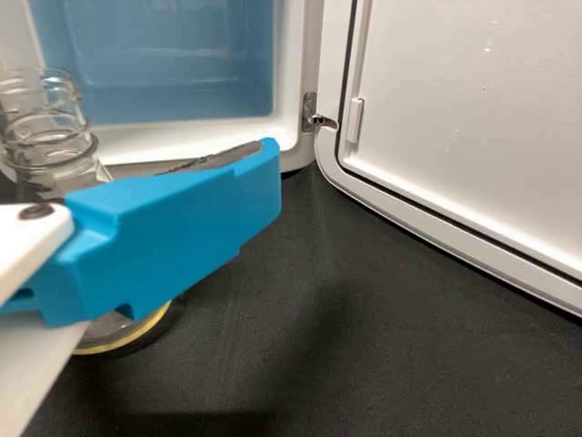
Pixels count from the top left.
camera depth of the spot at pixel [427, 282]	26.6 centimetres
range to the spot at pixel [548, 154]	21.8 centimetres
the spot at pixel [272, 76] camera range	40.4 centimetres
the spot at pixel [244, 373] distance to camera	20.6 centimetres
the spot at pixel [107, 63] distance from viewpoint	47.2 centimetres
